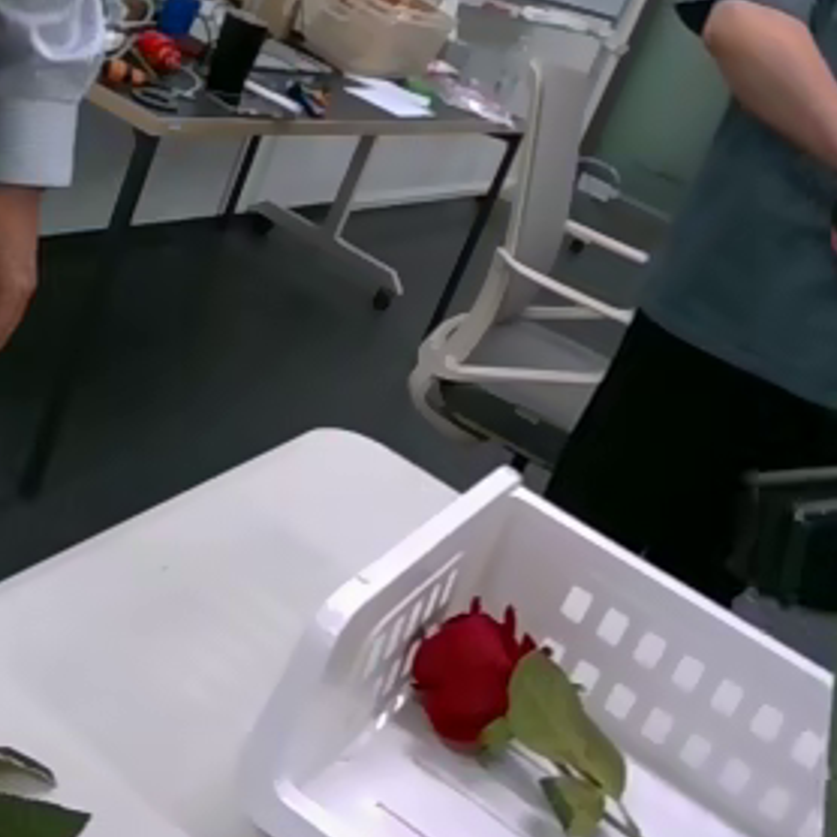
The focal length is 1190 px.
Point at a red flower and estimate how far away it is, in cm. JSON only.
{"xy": [462, 675], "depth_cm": 64.3}
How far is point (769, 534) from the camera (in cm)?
22.8
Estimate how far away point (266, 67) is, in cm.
253.4
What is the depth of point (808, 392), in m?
1.273
